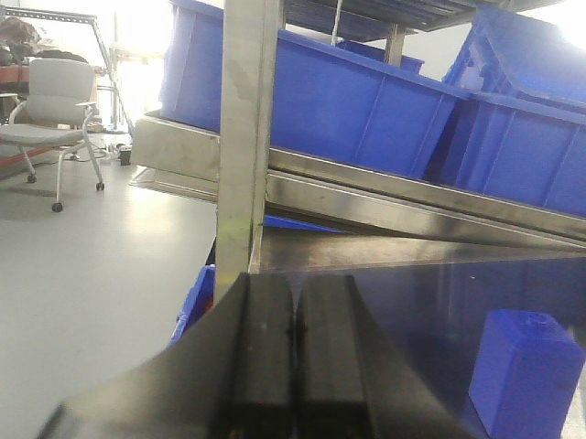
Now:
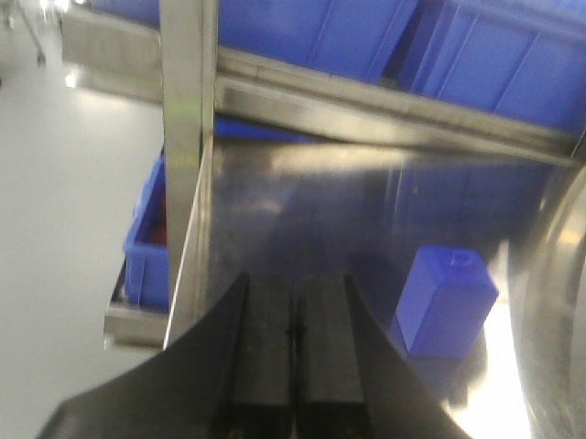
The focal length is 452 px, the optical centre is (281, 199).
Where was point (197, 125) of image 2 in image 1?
[248, 217]
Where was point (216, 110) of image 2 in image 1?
[267, 203]
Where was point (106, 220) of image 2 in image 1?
[147, 334]
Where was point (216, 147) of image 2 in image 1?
[265, 236]
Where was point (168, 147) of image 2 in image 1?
[220, 239]
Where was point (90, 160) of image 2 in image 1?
[136, 275]
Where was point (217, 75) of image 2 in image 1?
[268, 170]
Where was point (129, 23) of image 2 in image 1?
[192, 128]
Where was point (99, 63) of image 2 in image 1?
[162, 163]
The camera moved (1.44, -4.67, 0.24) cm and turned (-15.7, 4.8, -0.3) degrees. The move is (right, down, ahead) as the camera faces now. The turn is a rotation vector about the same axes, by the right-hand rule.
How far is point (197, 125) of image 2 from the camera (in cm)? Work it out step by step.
In image 1: (248, 217)
Lens distortion: small
Without the rotation = (248, 217) rotated by (15.7, -4.8, 0.3) degrees = (208, 90)
Parallax in y = 90 - 125 = -35 px
Pixels from centre = 90 - 199 = -109 px
Depth = (focal length * move down - pixels from centre * move ahead) / parallax = (452 * (-4.67) - (-109) * 0.24) / (-35) = (-2110.84 - (-26.16)) / (-35) = -2084.68 / (-35) = 59.6 cm
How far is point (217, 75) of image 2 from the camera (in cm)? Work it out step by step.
In image 1: (268, 170)
Lens distortion: small
Without the rotation = (268, 170) rotated by (15.7, -4.8, 0.3) degrees = (228, 39)
Parallax in y = 39 - 75 = -36 px
Pixels from centre = 39 - 199 = -160 px
Depth = (focal length * move down - pixels from centre * move ahead) / parallax = (452 * (-4.67) - (-160) * 0.24) / (-36) = (-2110.84 - (-38.4)) / (-36) = -2072.44 / (-36) = 57.6 cm
